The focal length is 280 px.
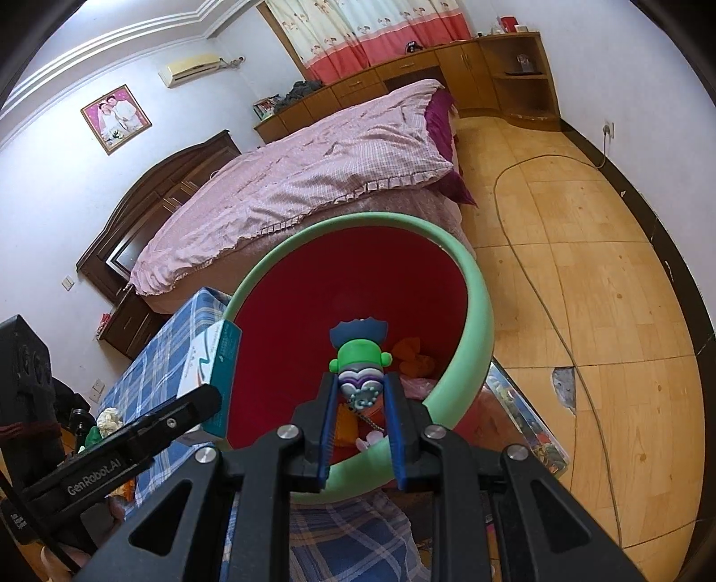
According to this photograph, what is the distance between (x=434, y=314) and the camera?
308 mm

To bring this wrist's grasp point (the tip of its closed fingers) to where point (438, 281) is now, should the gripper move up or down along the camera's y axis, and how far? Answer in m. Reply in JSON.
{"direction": "up", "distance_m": 0.063}

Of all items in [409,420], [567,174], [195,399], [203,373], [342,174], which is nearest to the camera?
[409,420]

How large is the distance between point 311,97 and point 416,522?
3335 mm

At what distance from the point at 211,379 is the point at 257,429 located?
0.09 m

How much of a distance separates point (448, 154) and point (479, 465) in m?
0.96

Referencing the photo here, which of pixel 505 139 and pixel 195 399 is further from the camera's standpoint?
pixel 505 139

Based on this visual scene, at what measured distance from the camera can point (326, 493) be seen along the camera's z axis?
107 mm

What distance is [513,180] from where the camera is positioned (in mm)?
1129

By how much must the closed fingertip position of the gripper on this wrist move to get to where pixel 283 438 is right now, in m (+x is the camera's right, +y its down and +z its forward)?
(-0.023, 0.000, -0.058)

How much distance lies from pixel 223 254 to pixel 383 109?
3.087 ft

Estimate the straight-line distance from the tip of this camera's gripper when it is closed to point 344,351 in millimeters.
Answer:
19

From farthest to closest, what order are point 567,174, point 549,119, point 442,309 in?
point 549,119, point 567,174, point 442,309

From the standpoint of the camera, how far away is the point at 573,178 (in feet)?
3.15

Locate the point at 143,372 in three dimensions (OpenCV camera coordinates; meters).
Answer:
(-0.372, 0.105, 0.359)

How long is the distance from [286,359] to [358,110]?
165.4 centimetres

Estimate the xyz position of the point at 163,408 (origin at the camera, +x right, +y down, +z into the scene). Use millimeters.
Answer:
(-105, 52, 114)

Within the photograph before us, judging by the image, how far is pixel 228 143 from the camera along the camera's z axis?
2352 mm

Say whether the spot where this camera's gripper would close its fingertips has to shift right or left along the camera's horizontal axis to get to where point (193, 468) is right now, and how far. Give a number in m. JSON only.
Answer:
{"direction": "left", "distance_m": 0.045}

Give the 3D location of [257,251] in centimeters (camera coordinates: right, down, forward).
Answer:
(-30.5, -17.8, 77.4)

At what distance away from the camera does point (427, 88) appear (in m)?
1.17

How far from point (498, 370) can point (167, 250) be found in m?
1.70

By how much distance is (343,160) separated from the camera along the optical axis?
0.63 metres

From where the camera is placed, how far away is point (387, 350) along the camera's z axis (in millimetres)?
397

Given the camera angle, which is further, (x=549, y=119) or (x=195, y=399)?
(x=549, y=119)

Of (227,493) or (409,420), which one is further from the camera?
(409,420)

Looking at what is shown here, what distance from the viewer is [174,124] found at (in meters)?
1.80
